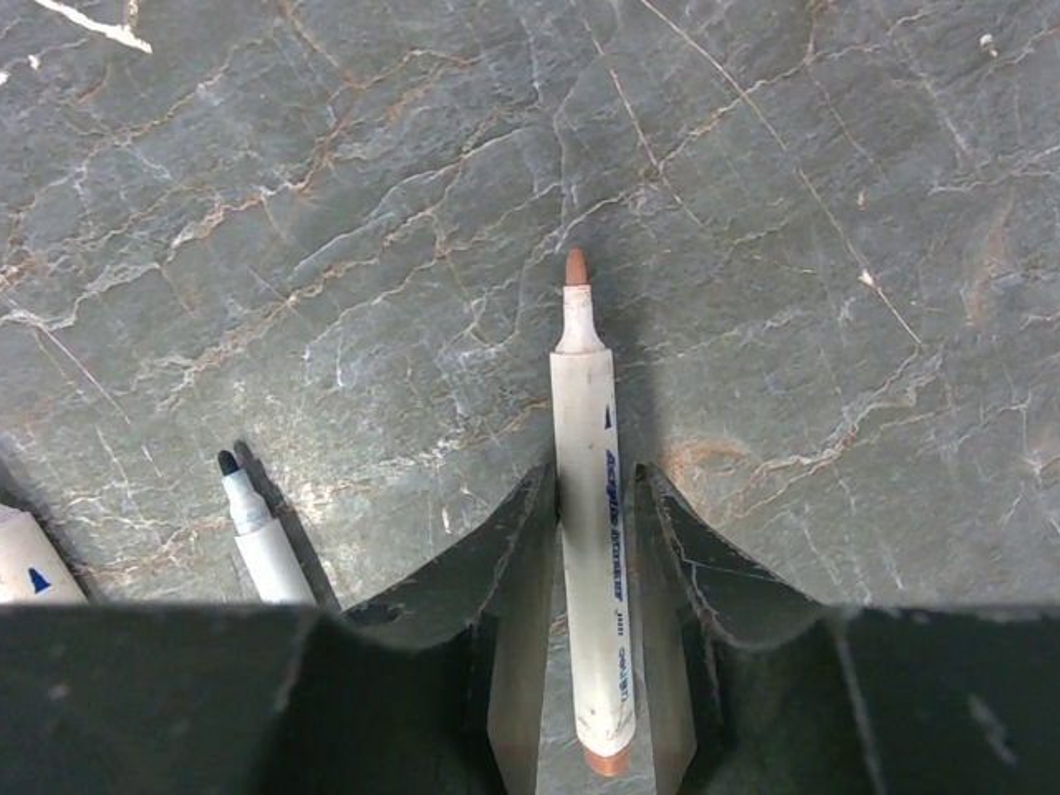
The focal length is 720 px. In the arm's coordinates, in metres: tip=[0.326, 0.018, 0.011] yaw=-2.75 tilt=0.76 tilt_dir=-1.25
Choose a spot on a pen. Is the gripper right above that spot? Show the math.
Pen: at (17, 567)
Where the gripper would land: (593, 480)
Error right in the image ~ -0.115 m
Error up in the image ~ -0.015 m
Image right, in the arm's axes = (cos(yaw), sin(yaw)) = (cos(-2.75), sin(-2.75)) = (-0.924, -0.382)
Image up, in the arm's axes = (-sin(yaw), cos(yaw)) = (0.382, -0.924)
Move = error right * image right + error up * image up = -0.115 * (-0.924, -0.382) + (-0.015) * (0.382, -0.924) = (0.101, 0.058) m
Target = tip + move = (0.326, 0.018) + (0.101, 0.058) = (0.427, 0.076) m
Distance to move = sqrt(0.101**2 + 0.058**2) = 0.116 m
Lined up (within 0.02 m)? 0.116 >= 0.02, so no
